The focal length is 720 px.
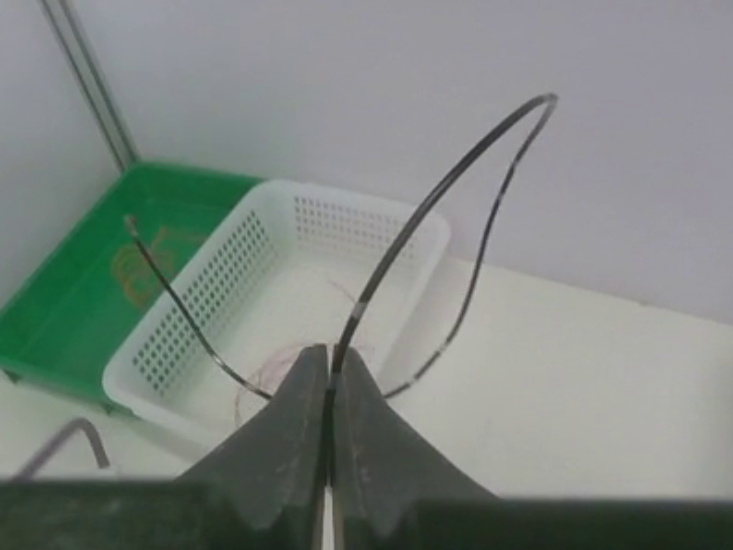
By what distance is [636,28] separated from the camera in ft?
2.03

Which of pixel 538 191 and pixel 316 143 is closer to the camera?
pixel 538 191

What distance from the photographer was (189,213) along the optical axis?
3.448ft

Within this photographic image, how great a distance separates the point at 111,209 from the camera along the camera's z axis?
3.377ft

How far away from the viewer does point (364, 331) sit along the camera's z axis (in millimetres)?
855

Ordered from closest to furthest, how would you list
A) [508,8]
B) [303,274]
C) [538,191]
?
1. [508,8]
2. [538,191]
3. [303,274]

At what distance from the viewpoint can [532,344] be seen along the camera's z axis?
82.1cm

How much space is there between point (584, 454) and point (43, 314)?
2.288 ft

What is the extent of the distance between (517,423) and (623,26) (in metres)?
0.39

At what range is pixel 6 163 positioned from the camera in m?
0.91

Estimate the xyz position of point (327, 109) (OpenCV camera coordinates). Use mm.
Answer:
(-47, -194, 839)

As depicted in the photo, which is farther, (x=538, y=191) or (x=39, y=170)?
(x=39, y=170)

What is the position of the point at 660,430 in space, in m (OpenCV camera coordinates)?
(0.294, 0.157, 0.728)

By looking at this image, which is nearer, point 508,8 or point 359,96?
point 508,8

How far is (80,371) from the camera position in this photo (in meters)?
0.87

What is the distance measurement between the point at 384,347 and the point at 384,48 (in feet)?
1.01

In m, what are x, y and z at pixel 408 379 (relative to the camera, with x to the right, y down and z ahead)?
(0.046, 0.116, 0.802)

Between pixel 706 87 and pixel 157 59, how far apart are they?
63.5 cm

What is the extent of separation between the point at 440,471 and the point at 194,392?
77.2cm

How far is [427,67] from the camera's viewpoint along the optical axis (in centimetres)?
73.8

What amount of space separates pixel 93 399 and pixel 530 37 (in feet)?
1.94

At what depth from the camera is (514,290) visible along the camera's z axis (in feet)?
2.88

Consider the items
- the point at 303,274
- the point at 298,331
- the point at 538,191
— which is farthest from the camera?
the point at 303,274
